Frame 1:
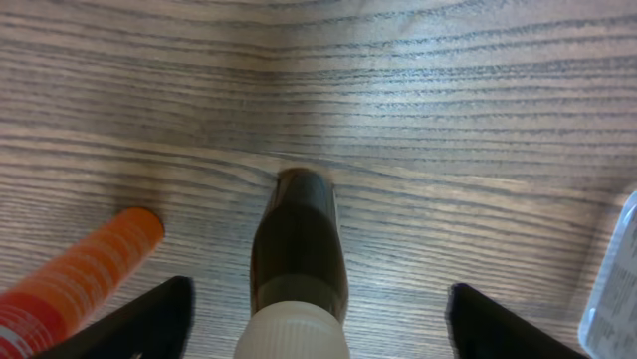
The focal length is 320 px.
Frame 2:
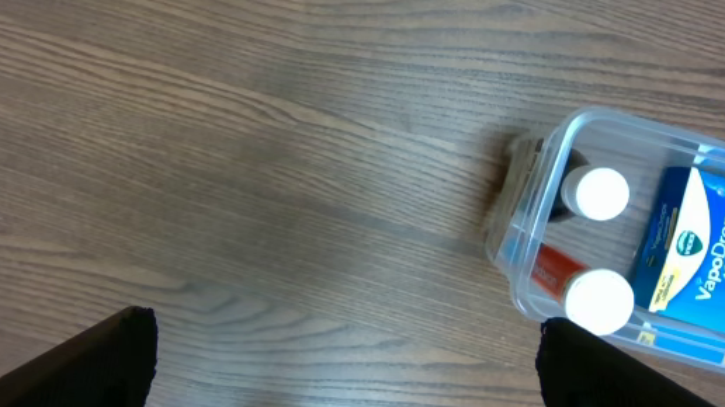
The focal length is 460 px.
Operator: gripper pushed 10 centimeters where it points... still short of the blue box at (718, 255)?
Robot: Yes
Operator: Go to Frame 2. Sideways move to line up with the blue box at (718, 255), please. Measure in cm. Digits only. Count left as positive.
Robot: -27.8
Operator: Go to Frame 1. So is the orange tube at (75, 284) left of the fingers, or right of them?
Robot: left
